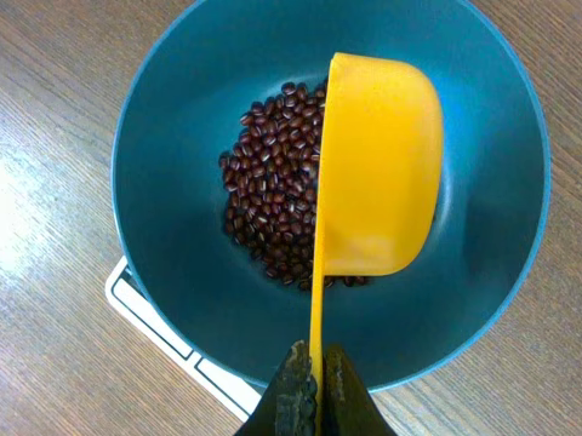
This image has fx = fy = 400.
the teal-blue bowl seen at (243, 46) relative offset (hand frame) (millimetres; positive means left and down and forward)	[37, -68, 128]
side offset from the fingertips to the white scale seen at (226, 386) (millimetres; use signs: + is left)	60
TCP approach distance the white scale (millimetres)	107
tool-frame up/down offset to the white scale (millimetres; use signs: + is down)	128
